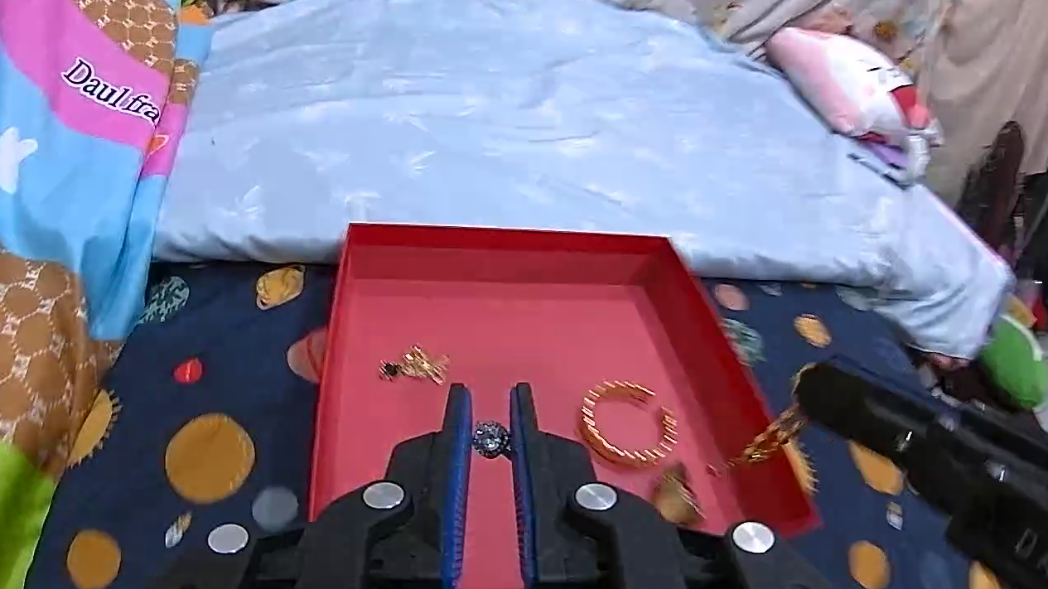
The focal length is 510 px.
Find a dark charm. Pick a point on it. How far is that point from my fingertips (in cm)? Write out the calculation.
Where the fingertips would meet: pixel (488, 398), depth ≈ 13.1 cm
Dark charm: pixel (417, 364), depth ≈ 31.1 cm
Ahead = object depth − fingertip depth = 31.1 − 13.1 = 18.0 cm
Right of the fingertips ≈ -4.5 cm
Down from the fingertips ≈ 2.7 cm
Total distance = √(ahead² + right² + down²) = √(18.0² + (-4.5)² + 2.7²) = 18.7 cm
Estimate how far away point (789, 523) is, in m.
0.208
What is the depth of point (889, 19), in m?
0.876
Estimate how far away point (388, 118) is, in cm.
49.3
